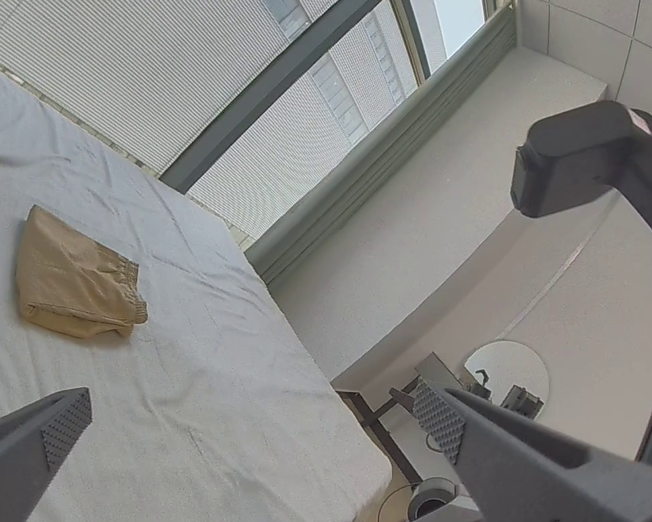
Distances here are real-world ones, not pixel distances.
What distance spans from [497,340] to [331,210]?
64.95 inches

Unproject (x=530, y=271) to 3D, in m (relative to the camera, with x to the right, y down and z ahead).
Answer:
(1.653, 0.115, 2.718)

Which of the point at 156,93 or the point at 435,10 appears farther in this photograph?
the point at 435,10

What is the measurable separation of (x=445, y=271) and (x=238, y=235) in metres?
1.319

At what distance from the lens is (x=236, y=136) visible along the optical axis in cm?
157.5

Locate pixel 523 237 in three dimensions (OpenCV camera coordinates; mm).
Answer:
(1648, -160, 2796)

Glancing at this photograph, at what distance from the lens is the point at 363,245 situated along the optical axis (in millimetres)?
2405

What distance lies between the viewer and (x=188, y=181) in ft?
5.194

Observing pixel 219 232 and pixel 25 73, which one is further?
pixel 219 232

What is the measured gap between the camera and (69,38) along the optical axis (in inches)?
34.95

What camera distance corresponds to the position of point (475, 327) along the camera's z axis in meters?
2.734

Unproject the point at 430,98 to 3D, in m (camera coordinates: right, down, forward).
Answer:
(0.739, -1.058, 2.201)

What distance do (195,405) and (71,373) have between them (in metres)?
0.254

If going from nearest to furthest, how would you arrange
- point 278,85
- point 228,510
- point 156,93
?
point 228,510, point 156,93, point 278,85

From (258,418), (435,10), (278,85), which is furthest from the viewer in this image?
(435,10)

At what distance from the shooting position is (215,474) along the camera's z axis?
51.5 cm

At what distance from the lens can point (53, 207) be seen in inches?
23.43

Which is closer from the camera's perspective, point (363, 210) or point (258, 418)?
point (258, 418)

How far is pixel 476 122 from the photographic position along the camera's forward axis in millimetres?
2413

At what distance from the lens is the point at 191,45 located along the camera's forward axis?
4.099 feet

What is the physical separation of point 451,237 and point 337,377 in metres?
1.145

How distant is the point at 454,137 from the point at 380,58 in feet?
2.765

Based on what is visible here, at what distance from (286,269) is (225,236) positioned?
0.745 meters
